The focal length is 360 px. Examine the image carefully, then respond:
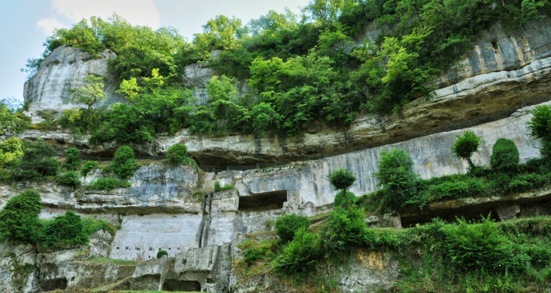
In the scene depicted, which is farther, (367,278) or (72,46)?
(72,46)

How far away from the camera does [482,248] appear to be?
11.1 m

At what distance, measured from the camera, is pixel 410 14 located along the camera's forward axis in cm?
2697

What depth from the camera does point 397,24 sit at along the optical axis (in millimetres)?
29828

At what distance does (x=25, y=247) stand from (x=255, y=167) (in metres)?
15.1

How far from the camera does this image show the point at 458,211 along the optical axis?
16.3 meters

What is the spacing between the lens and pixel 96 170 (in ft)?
83.2

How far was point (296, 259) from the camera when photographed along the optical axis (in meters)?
14.0

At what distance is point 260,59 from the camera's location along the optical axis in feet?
103

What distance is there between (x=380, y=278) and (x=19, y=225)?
18254 millimetres

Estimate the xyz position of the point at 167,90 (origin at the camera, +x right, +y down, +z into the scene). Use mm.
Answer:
(-9506, -4978, 31797)

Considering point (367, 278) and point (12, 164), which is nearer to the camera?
point (367, 278)

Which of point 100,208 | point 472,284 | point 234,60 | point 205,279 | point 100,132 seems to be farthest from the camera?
point 234,60

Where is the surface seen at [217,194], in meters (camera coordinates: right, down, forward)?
(-4.01, 3.29, 24.78)

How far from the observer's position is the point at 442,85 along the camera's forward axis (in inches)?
924

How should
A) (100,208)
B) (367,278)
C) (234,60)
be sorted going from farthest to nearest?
(234,60) > (100,208) > (367,278)

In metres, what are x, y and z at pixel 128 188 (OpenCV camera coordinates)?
(-9.93, 2.83, 24.34)

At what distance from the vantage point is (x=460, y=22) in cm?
2394

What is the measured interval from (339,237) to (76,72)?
31.4 metres

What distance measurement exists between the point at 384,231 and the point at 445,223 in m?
2.34

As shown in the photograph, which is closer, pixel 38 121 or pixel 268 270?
pixel 268 270

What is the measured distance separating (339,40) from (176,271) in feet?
79.1

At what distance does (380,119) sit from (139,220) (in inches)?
704
